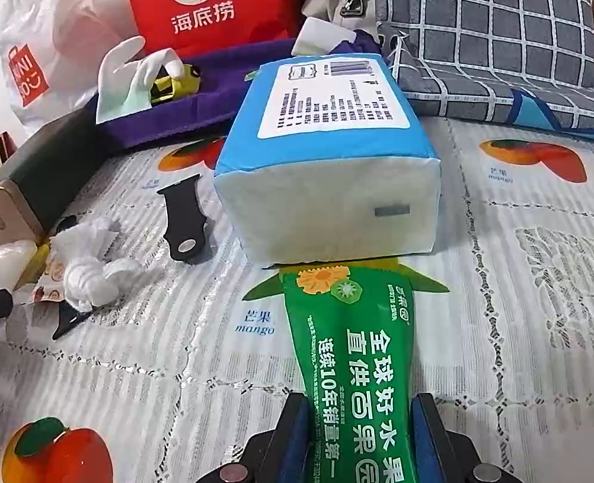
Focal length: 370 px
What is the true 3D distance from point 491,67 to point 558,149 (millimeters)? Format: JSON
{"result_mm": 164}
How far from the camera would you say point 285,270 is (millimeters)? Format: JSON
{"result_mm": 169}
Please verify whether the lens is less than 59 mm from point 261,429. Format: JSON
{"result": false}
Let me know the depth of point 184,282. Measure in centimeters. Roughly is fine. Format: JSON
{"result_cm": 18}
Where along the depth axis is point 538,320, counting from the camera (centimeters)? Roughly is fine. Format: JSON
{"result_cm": 13}
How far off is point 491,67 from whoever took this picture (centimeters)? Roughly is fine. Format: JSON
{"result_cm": 33}
